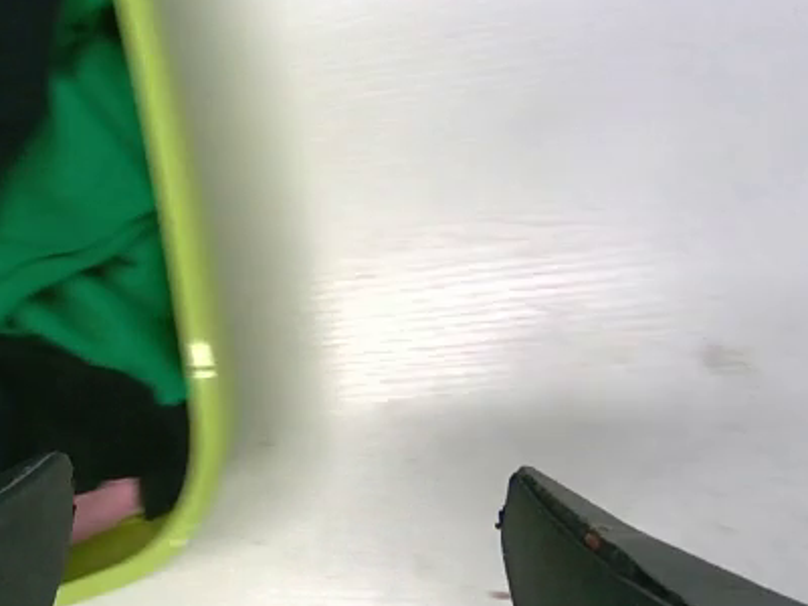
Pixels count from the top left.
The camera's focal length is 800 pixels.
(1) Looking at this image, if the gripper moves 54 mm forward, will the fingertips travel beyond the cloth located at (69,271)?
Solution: no
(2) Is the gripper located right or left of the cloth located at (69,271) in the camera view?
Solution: right
